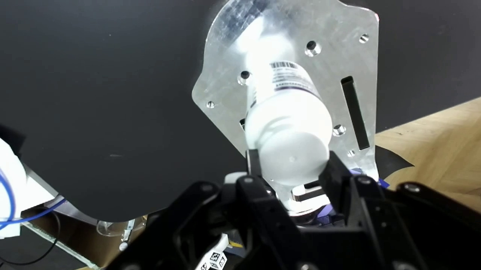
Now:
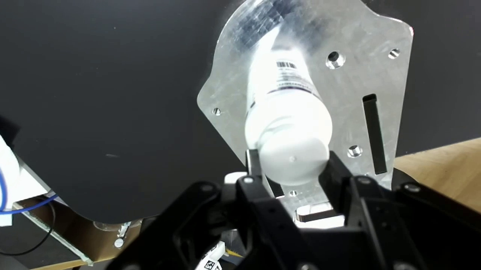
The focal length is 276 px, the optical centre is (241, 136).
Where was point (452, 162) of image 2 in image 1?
[437, 140]
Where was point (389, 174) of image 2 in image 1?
[372, 149]
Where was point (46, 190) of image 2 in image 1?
[52, 196]
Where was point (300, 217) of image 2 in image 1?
[296, 197]
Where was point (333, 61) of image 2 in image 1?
[312, 49]
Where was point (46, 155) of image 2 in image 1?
[52, 160]
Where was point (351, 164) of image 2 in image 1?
[337, 142]
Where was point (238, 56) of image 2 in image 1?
[226, 51]
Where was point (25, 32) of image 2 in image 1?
[26, 45]
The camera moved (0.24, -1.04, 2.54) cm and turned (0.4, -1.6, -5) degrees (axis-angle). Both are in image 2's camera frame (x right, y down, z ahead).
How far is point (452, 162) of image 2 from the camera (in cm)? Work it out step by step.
Same point in image 1: (437, 140)
Lens distortion: small
Without the rotation = (437, 140) rotated by (-0.4, 1.6, 5) degrees = (448, 160)
Disparity in x = 448 − 452 = -4 px, too small to triangulate
Estimated depth ≈ 120.9 cm
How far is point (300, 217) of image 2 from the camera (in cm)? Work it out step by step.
Same point in image 1: (296, 197)
Lens distortion: small
Without the rotation = (296, 197) rotated by (-0.4, 1.6, 5) degrees = (298, 204)
Disparity in y = 204 − 217 = -13 px
Pixels from centre = 204 − 136 = 68 px
Depth = (focal length × move down − pixels from centre × move ahead) / disparity = (276 × (-1.04) − 68 × 2.54) / (-13) = (-287.04 − 172.72) / (-13) = -459.76 / (-13) = 35.4 cm
